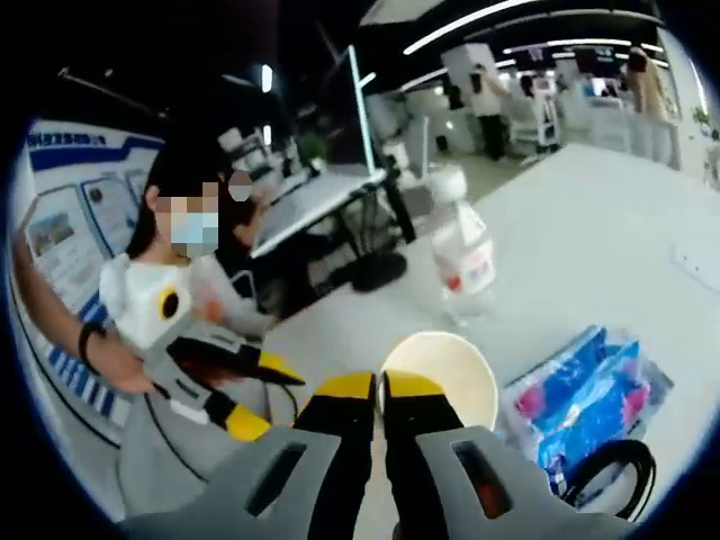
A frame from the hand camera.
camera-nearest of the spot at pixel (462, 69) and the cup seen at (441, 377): cup seen at (441, 377)
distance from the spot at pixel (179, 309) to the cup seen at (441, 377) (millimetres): 203
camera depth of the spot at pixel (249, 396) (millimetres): 283
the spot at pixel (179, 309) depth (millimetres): 150
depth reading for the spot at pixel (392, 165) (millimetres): 520
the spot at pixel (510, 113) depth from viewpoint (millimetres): 2040
